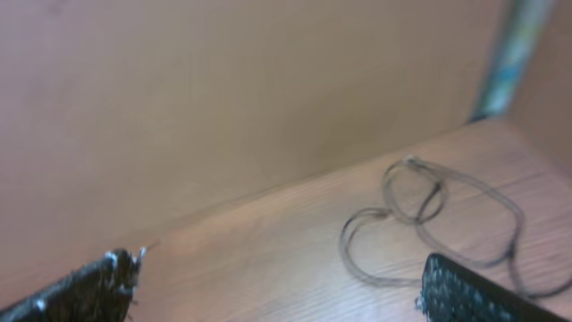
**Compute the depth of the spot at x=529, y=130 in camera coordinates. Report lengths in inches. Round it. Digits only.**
24

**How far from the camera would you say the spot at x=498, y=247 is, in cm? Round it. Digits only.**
51

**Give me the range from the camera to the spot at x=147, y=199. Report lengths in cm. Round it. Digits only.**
67

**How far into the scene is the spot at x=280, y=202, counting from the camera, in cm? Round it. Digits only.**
71

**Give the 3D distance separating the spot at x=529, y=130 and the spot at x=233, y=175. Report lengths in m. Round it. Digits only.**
0.64

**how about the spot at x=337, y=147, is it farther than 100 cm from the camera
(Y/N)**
N

